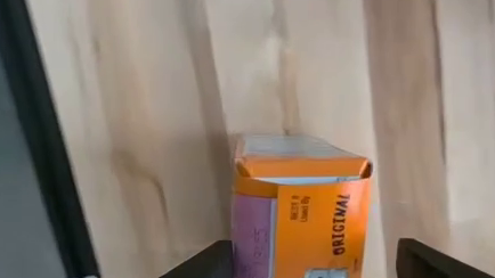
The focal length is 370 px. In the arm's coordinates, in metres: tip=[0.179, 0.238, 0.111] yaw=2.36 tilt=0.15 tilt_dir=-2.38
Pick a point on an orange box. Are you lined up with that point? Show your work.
Orange box: pixel (301, 179)
Where the gripper would land: (319, 253)
Offset right in the image ≈ -0.006 m
Offset up in the image ≈ 0.024 m
Image right, in the arm's axes = (cos(yaw), sin(yaw)) = (cos(2.36), sin(2.36)) = (-0.710, 0.704)
Image up, in the arm's axes = (-sin(yaw), cos(yaw)) = (-0.704, -0.710)
Move = offset right × image right + offset up × image up = -0.006 × (-0.710, 0.704) + 0.024 × (-0.704, -0.710) = (-0.013, -0.021) m
Target = tip + move = (0.179, 0.238) + (-0.013, -0.021) = (0.166, 0.217) m
Distance to move = √((-0.013)² + (-0.021)²) = 0.025 m
Lined up (within 0.02 m)? 0.025 ≥ 0.02, so no
